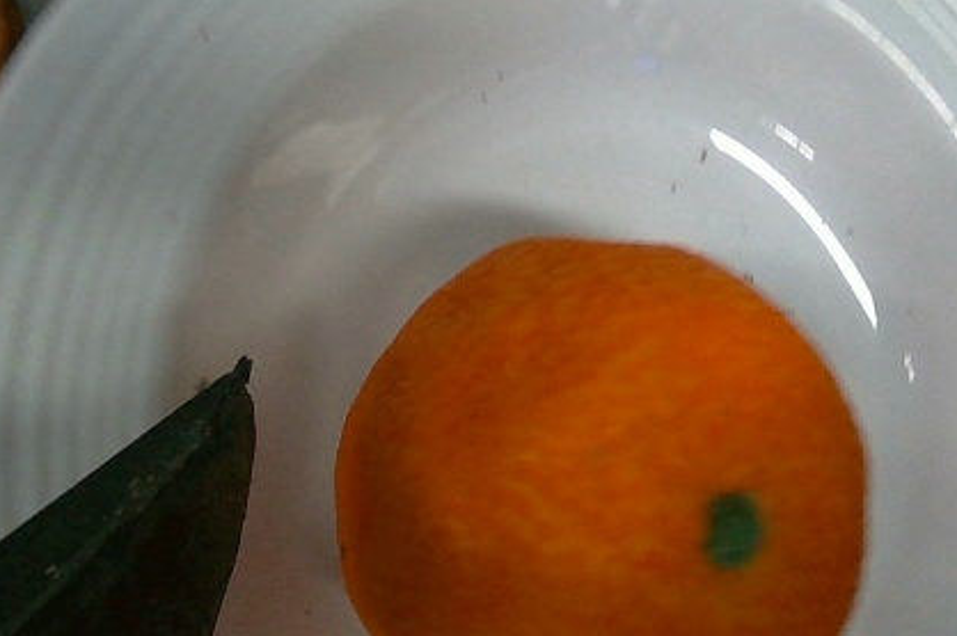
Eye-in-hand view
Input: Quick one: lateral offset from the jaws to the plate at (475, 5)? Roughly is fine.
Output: Left 2 centimetres.
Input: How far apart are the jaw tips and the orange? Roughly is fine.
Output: 1 centimetre.
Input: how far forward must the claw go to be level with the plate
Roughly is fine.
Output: 7 centimetres.
